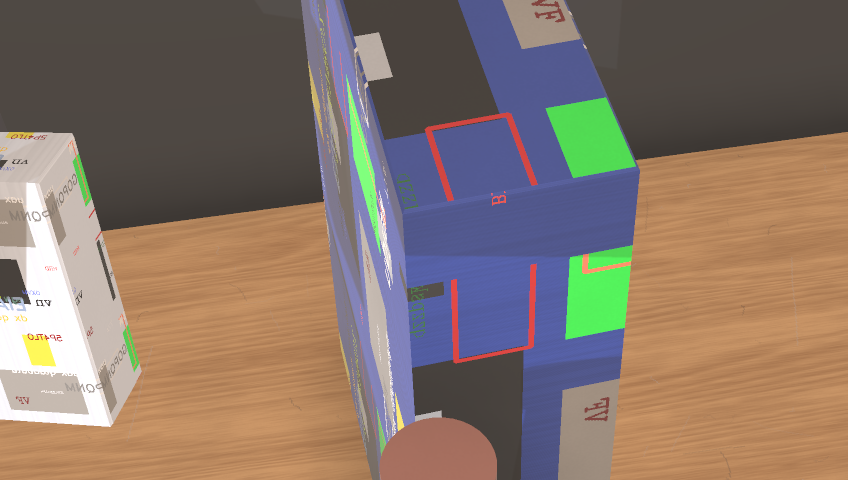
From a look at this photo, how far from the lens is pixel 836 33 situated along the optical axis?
779 mm

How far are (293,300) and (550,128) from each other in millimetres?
362

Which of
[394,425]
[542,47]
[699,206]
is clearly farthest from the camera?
[699,206]

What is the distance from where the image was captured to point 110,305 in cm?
48.6

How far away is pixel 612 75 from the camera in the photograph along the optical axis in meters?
0.777

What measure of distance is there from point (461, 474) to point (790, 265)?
383mm

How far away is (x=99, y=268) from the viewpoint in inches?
18.84

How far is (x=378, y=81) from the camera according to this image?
0.418m

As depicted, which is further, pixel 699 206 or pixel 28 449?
pixel 699 206

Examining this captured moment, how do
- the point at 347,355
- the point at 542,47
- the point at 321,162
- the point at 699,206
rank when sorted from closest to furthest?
1. the point at 542,47
2. the point at 321,162
3. the point at 347,355
4. the point at 699,206

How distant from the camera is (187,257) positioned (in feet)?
2.528

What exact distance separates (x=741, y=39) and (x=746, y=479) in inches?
8.57

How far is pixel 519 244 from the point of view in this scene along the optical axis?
1.331 ft

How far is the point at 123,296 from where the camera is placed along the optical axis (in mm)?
756

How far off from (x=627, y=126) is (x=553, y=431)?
358mm

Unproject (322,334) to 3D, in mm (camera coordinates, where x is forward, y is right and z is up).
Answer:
(737, -46, -43)

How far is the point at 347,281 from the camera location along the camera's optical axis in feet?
2.002

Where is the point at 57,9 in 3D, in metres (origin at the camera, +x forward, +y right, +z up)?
(0.698, -0.158, 0.099)

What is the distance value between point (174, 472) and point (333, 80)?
9.76 inches

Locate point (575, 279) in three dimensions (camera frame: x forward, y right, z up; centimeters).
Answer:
(42.1, 3.9, -1.0)

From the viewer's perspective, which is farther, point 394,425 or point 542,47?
point 394,425

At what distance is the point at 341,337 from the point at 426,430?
0.959 ft

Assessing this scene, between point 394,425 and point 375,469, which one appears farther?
point 375,469
